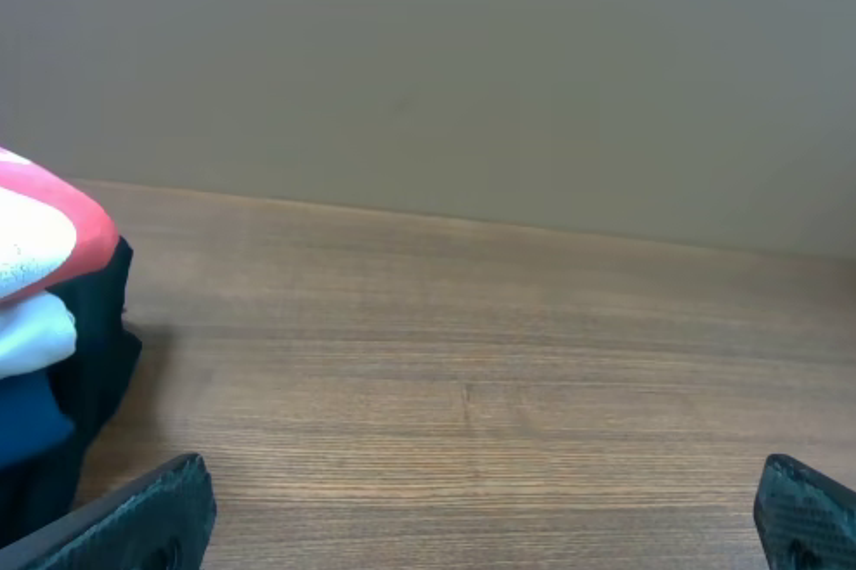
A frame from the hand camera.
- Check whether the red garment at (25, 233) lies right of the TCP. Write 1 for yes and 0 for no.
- 0
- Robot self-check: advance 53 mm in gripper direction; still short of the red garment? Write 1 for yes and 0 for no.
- 1
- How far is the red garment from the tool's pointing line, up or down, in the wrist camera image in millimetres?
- 3 mm up
